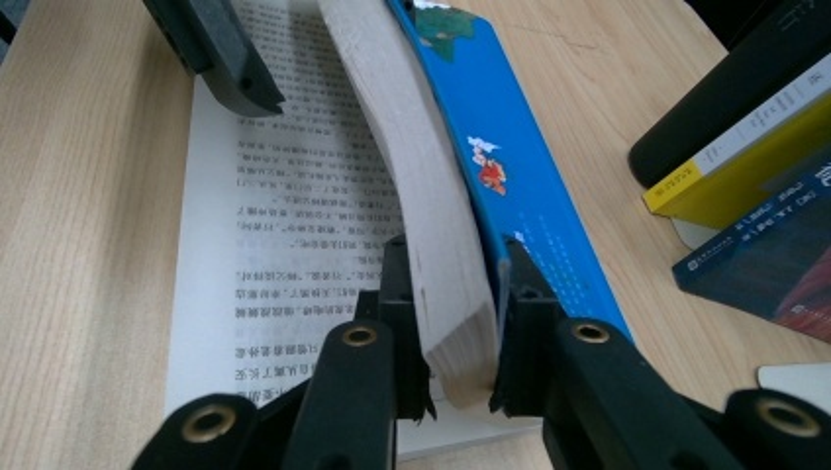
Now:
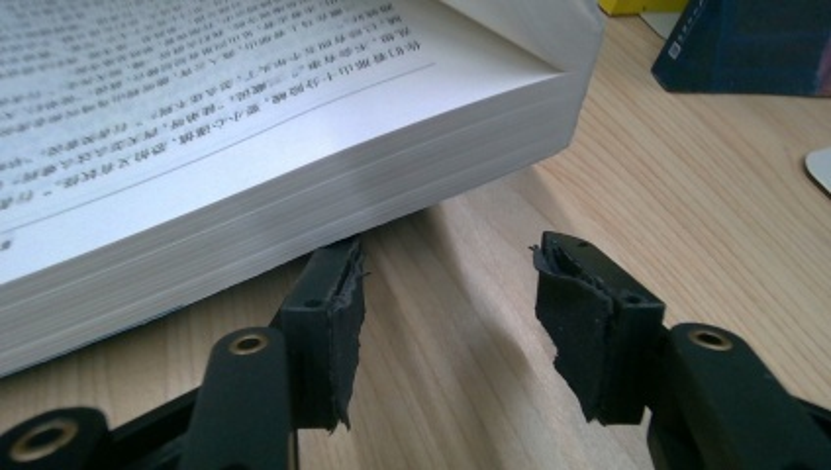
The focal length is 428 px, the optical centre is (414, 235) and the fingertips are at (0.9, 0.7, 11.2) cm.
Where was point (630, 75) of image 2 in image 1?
[657, 269]
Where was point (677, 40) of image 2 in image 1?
[696, 259]
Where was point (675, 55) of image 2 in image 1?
[692, 268]
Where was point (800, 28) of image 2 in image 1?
[775, 281]
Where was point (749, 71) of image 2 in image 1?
[736, 294]
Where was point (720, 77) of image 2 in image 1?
[717, 291]
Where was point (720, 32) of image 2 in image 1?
[726, 268]
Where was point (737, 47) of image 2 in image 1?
[734, 279]
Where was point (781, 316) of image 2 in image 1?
out of view
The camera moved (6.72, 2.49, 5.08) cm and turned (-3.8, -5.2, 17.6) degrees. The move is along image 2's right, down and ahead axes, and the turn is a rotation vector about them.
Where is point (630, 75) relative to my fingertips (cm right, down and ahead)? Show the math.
Match in image 1: (657, 269)
Lens distortion: small
Without the rotation = (657, 269) rotated by (3.8, 5.2, -17.6) degrees = (706, 156)
Disparity in y = 156 - 75 = 81 px
Pixels from centre = 156 - 235 = -79 px
Depth = (focal length × move down - pixels from centre × move ahead) / disparity = (428 × 2.49 - (-79) × 5.08) / 81 = (1065.72 - (-401.32)) / 81 = 1467.04 / 81 = 18.1 cm
Right of the camera = (x - centre x) × depth / focal length = (630 - 414) × 18.1 / 428 = 9.1 cm
Down from the camera = (y - centre y) × depth / focal length = (75 - 235) × 18.1 / 428 = -6.8 cm
Offset = (right, down, depth) - fingertips = (9.1, -6.8, 18.1) - (0.9, 0.7, 11.2) = (8.2, -7.5, 6.9) cm
Between the fingers? no
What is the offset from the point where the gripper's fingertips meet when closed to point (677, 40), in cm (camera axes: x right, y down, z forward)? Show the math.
Match in image 1: (696, 259)
Lens distortion: small
Without the rotation = (696, 259) rotated by (3.8, 5.2, -17.6) degrees = (746, 133)
Disparity in y = 133 - 40 = 93 px
Pixels from centre = 133 - 235 = -102 px
Depth = (focal length × move down - pixels from centre × move ahead) / disparity = (428 × 2.49 - (-102) × 5.08) / 93 = (1065.72 - (-518.16)) / 93 = 1583.88 / 93 = 17.0 cm
Right of the camera = (x - centre x) × depth / focal length = (677 - 414) × 17.0 / 428 = 10.4 cm
Down from the camera = (y - centre y) × depth / focal length = (40 - 235) × 17.0 / 428 = -7.7 cm
Offset = (right, down, depth) - fingertips = (10.4, -7.7, 17.0) - (0.9, 0.7, 11.2) = (9.5, -8.4, 5.8) cm
Between the fingers? no
